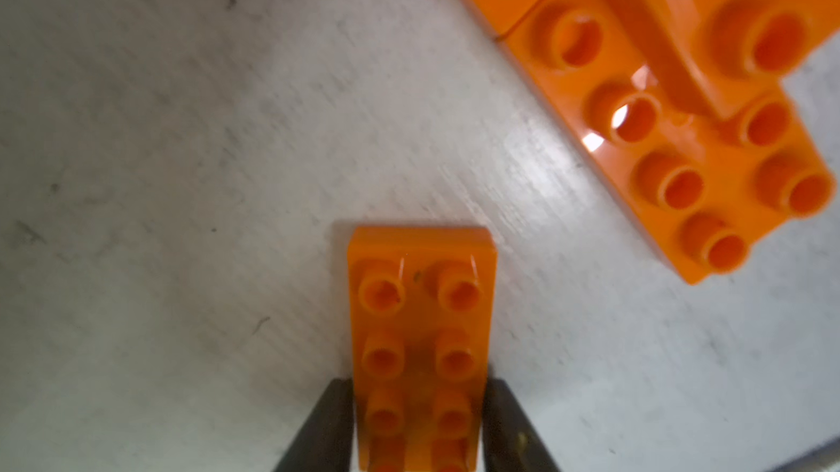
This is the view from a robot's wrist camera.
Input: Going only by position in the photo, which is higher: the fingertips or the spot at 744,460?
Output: The fingertips
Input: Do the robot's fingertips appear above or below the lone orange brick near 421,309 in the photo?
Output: Below
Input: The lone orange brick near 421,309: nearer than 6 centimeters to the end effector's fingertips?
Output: Yes
